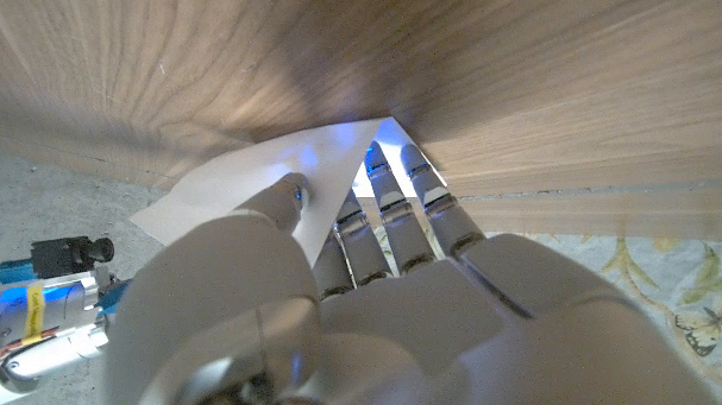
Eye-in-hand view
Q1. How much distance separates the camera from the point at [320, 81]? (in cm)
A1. 13.8 cm

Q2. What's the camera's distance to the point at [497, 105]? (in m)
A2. 0.137 m

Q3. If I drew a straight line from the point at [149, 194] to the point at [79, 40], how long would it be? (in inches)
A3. 26.7 in

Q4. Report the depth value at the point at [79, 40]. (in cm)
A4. 13.4 cm

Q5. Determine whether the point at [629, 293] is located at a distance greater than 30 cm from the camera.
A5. yes

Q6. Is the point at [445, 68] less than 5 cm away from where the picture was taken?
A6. no

